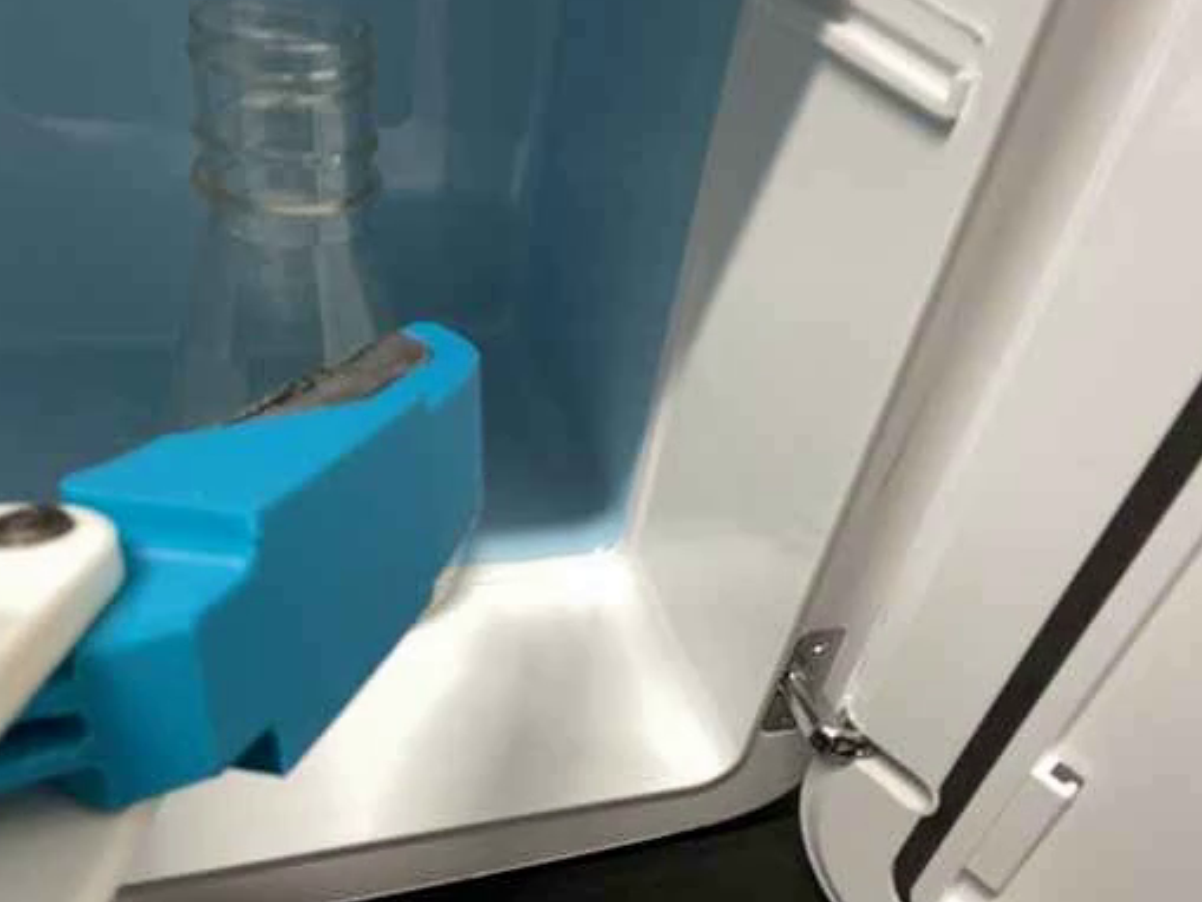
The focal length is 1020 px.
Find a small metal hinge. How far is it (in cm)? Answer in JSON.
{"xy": [799, 704], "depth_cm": 22.9}
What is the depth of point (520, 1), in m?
0.31
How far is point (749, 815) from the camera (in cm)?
26.9
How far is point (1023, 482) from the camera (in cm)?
17.3
